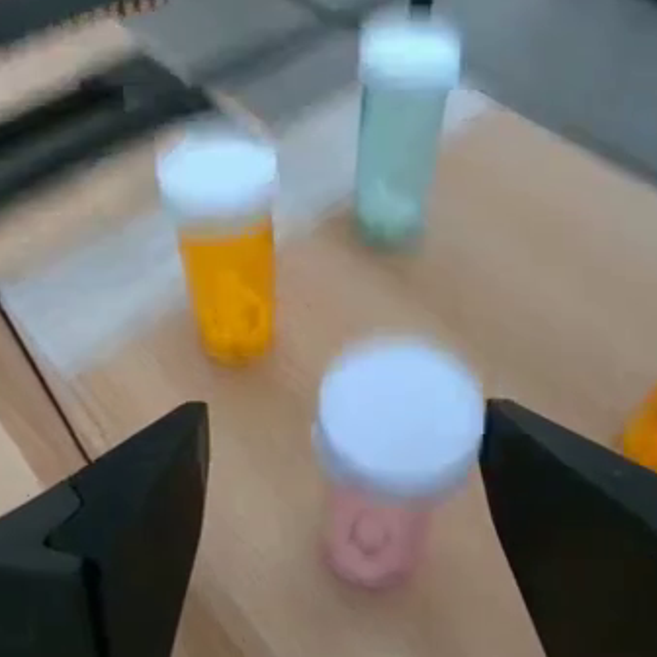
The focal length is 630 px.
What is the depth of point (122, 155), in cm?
46.5
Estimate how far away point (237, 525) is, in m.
0.152
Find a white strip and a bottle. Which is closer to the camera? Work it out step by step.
White strip: at (108, 290), depth ≈ 19.6 cm
Bottle: at (216, 171), depth ≈ 13.7 cm
Depths: 13.7 < 19.6
Closer: bottle
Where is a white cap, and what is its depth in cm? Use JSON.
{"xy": [399, 433], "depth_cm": 9.7}
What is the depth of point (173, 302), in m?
0.193
